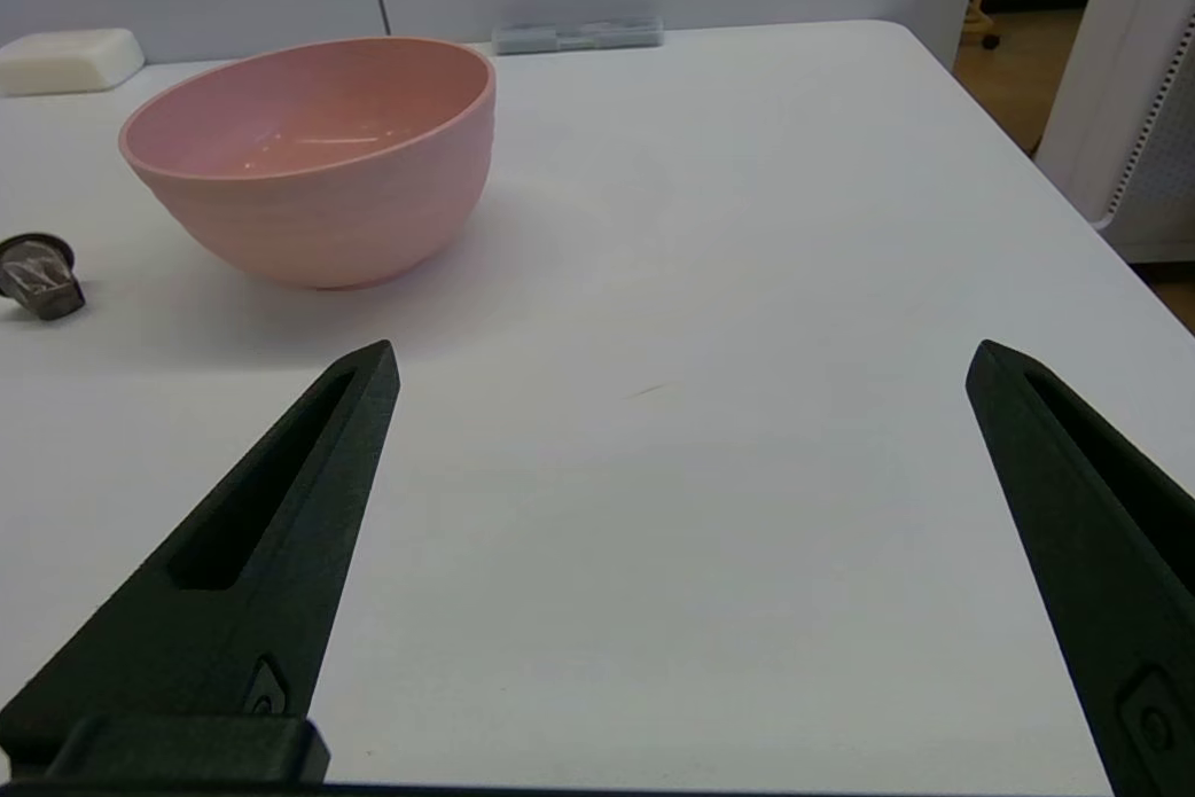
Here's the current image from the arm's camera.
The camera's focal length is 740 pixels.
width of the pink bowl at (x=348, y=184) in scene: 14.0 cm.
